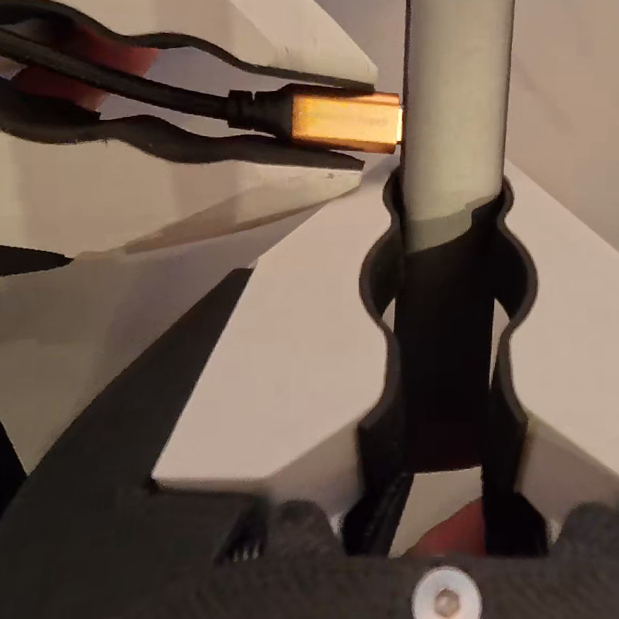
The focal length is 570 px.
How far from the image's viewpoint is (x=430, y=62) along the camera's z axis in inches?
3.93

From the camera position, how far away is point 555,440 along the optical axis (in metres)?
0.066

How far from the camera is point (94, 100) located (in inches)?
5.69

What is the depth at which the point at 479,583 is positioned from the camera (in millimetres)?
54

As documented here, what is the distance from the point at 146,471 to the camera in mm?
74

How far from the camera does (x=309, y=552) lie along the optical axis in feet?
0.205
